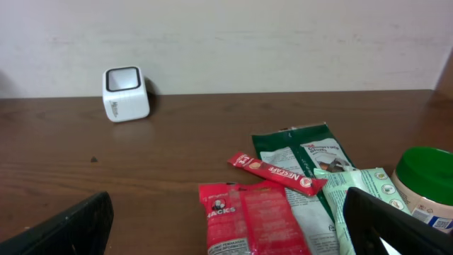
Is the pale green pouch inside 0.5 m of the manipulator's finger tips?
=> Yes
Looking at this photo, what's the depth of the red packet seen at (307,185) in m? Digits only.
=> 0.286
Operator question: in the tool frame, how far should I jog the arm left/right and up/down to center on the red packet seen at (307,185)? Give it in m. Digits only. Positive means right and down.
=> (0.103, 0.114)
